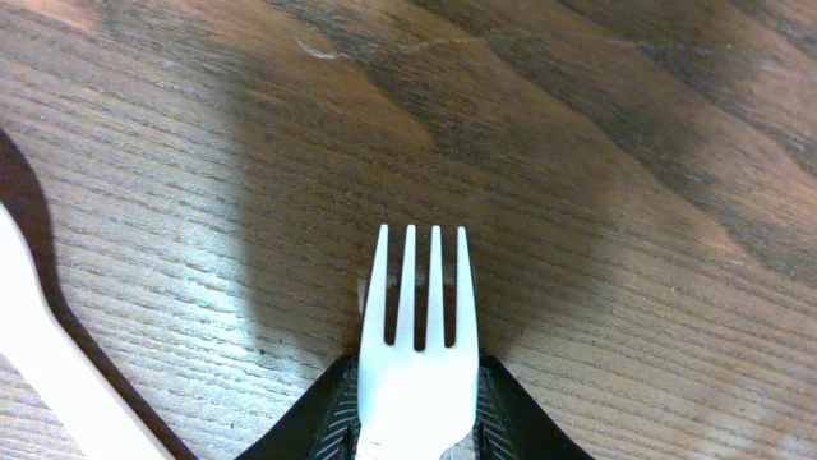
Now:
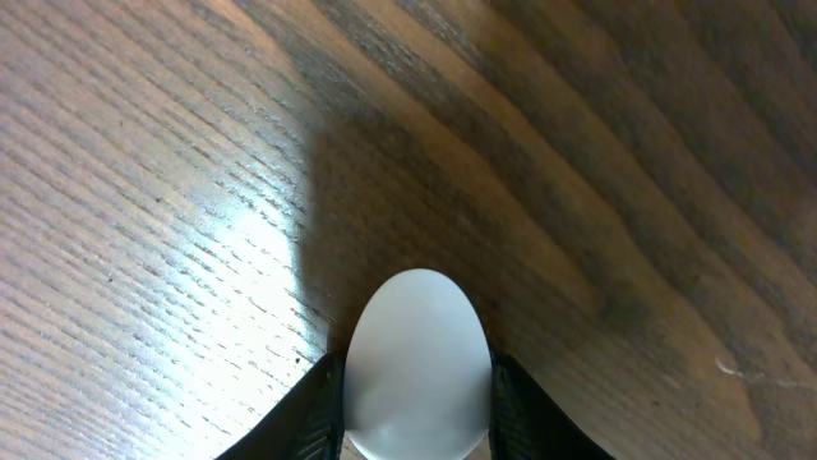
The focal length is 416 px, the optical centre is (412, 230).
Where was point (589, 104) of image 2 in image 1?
out of view
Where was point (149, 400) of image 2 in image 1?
out of view
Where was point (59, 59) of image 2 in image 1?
out of view
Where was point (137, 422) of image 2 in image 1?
out of view
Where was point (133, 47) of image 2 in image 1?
out of view
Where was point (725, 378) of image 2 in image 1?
[336, 68]
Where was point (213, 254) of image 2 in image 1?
out of view
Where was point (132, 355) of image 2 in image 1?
out of view
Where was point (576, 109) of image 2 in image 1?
out of view
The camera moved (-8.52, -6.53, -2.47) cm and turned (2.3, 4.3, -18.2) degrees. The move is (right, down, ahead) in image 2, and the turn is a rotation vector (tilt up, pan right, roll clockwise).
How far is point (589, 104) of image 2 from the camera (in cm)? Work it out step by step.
Same point in image 1: out of view, so can't triangulate
Estimated depth ≈ 7.8 cm
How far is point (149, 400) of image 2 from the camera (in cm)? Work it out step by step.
Same point in image 1: out of view, so can't triangulate
Estimated depth ≈ 9.9 cm
